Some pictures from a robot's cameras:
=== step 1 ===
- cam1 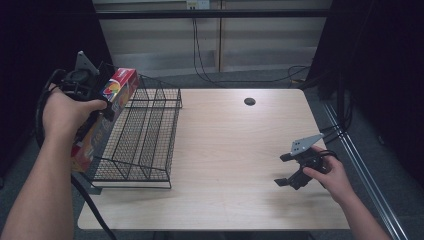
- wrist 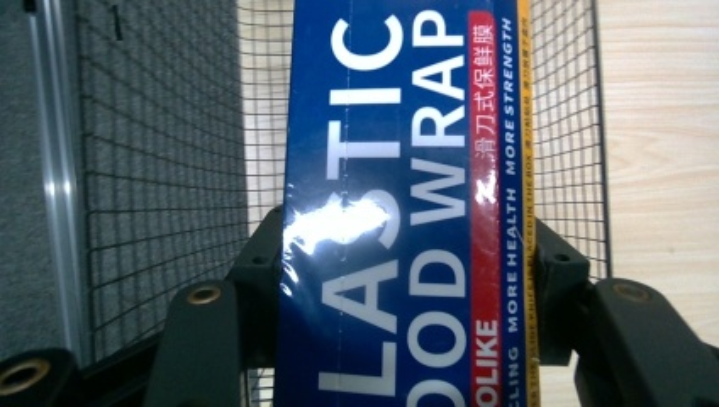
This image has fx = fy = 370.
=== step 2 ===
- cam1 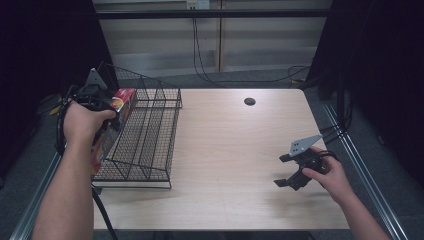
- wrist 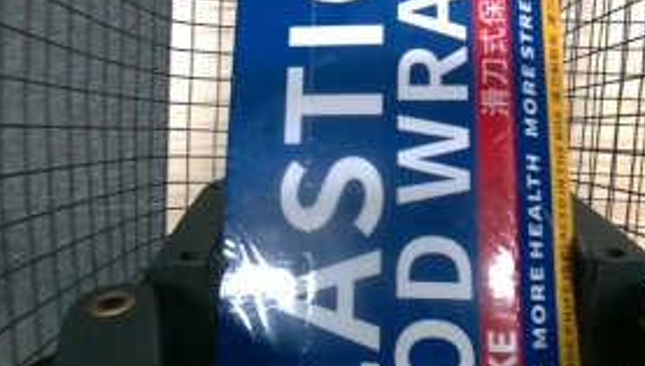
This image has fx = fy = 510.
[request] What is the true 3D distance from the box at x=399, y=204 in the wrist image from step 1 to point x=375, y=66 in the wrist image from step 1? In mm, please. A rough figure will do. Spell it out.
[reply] twenty-nine millimetres
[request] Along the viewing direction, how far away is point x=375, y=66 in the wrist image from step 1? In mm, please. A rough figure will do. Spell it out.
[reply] seventy-seven millimetres
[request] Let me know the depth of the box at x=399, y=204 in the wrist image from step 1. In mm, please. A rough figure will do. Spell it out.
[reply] seventy-three millimetres
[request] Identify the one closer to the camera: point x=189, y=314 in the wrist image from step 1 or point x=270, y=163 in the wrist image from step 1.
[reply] point x=189, y=314 in the wrist image from step 1
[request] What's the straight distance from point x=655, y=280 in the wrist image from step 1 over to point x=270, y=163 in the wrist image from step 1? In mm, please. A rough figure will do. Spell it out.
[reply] three hundred eighty-nine millimetres
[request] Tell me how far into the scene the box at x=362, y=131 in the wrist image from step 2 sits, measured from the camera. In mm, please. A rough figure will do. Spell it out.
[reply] seventy-six millimetres
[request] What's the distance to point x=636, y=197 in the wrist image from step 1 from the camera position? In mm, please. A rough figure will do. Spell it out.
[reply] three hundred fifty-four millimetres
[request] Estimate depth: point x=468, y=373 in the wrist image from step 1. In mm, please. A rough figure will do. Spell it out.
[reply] sixty-eight millimetres
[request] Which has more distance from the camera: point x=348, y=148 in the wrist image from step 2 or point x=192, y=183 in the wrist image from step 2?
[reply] point x=192, y=183 in the wrist image from step 2
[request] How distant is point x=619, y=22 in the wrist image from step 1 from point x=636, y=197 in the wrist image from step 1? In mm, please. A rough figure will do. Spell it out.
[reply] one hundred seventy-one millimetres
